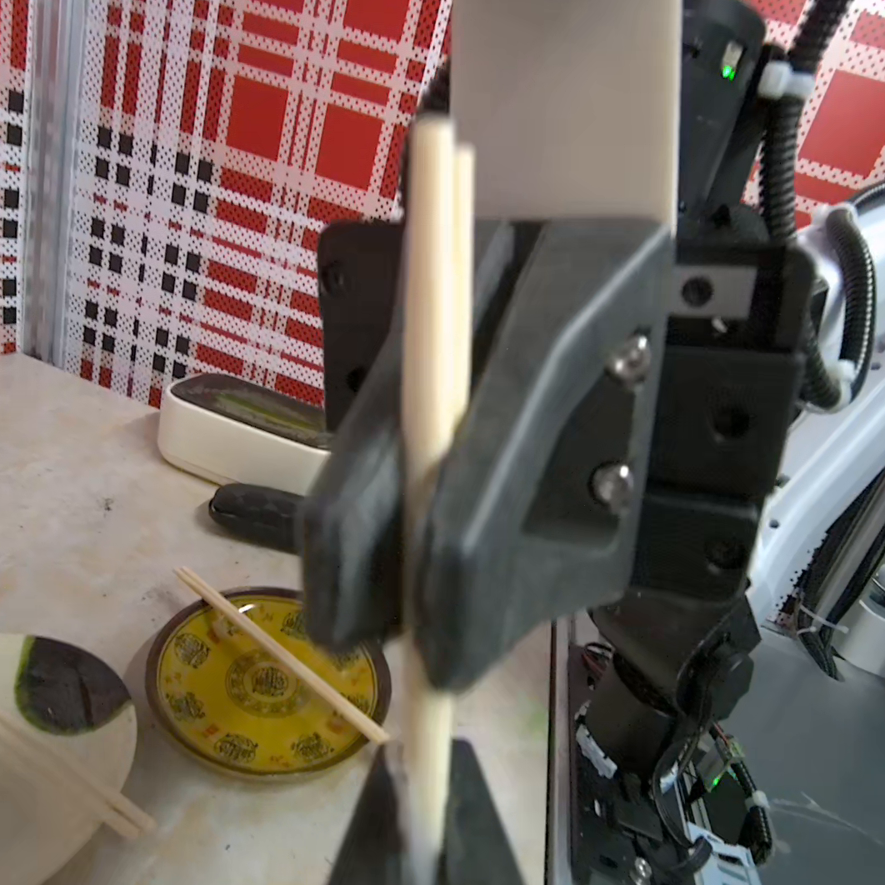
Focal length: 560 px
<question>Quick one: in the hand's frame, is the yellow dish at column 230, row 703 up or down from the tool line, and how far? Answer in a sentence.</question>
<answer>For the arm to point straight at the yellow dish at column 230, row 703, its up/down shift in the gripper's own frame is 189 millimetres down.</answer>
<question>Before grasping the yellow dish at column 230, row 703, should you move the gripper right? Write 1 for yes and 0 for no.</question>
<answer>0</answer>
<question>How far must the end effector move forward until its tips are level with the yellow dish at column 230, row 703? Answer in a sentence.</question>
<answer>In the gripper's forward direction, the gap from the tips to the yellow dish at column 230, row 703 measures 175 millimetres.</answer>
